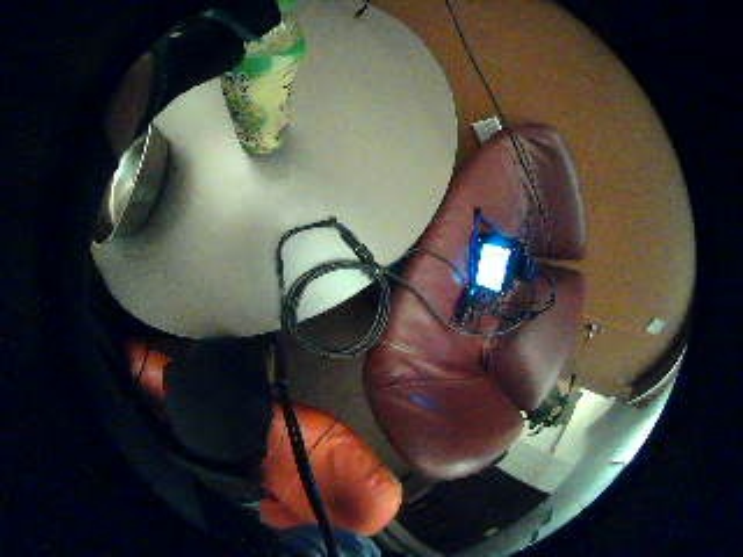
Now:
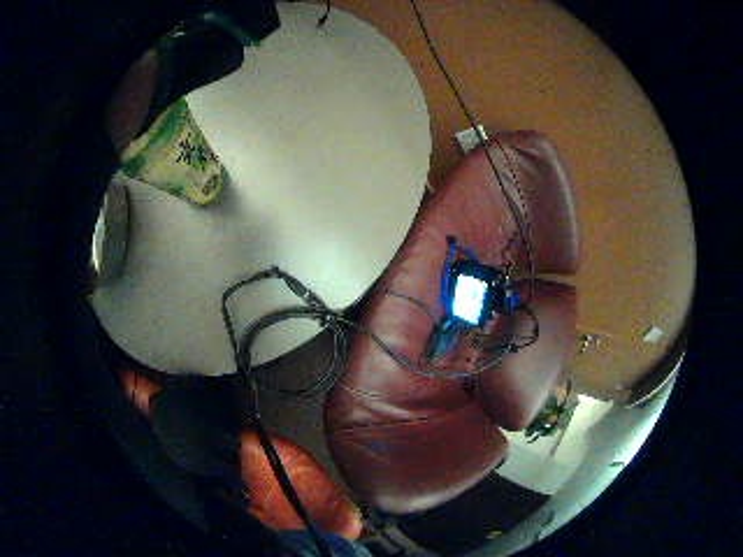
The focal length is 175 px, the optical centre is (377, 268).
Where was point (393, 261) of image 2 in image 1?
[428, 228]
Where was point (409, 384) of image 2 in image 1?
[443, 343]
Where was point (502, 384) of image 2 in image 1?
[520, 354]
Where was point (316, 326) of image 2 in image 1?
[364, 278]
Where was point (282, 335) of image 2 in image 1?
[331, 286]
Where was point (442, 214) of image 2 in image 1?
[469, 188]
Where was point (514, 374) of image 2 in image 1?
[530, 346]
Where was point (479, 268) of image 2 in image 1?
[501, 237]
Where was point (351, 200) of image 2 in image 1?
[395, 168]
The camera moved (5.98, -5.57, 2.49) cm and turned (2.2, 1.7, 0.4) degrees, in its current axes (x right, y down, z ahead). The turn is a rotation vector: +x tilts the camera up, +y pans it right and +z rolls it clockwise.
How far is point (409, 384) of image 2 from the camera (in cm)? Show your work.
Match in image 1: (443, 343)
Lens distortion: too large to triangulate
Estimated depth ~ 28.1 cm
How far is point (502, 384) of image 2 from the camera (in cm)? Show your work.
Match in image 1: (520, 354)
Lens distortion: too large to triangulate
Estimated depth ~ 41.5 cm
